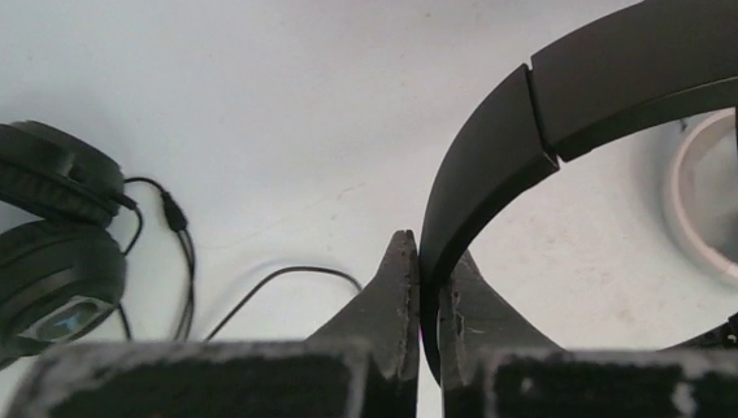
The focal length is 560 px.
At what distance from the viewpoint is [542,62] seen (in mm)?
95

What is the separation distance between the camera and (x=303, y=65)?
1.768 ft

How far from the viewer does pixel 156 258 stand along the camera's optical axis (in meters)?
0.482

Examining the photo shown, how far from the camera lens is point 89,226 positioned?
0.417 metres

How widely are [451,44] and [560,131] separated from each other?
500 mm

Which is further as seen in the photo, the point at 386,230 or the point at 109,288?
the point at 386,230

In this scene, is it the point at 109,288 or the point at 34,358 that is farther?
the point at 34,358

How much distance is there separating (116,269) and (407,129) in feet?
0.869

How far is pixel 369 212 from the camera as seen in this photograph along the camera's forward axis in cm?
50.2

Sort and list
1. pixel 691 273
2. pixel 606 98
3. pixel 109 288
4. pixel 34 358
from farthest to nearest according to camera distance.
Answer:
pixel 691 273, pixel 34 358, pixel 109 288, pixel 606 98

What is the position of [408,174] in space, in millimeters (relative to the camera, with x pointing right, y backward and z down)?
(38, -513, -32)

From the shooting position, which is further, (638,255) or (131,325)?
(638,255)

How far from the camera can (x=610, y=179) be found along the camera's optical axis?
0.522 metres

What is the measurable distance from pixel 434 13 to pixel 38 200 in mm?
383

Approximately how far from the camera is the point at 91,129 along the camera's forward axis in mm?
511

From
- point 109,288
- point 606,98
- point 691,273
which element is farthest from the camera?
point 691,273

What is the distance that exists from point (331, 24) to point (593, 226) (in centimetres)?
32.2

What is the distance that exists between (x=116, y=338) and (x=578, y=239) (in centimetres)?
39.6

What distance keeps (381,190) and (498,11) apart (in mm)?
238

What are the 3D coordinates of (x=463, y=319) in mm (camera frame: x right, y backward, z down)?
(15, -87, 17)

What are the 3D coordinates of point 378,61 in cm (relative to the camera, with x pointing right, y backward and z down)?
(1.1, -54.4, -14.5)

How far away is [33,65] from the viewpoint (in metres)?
0.524

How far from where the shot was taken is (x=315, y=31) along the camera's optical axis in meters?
0.550
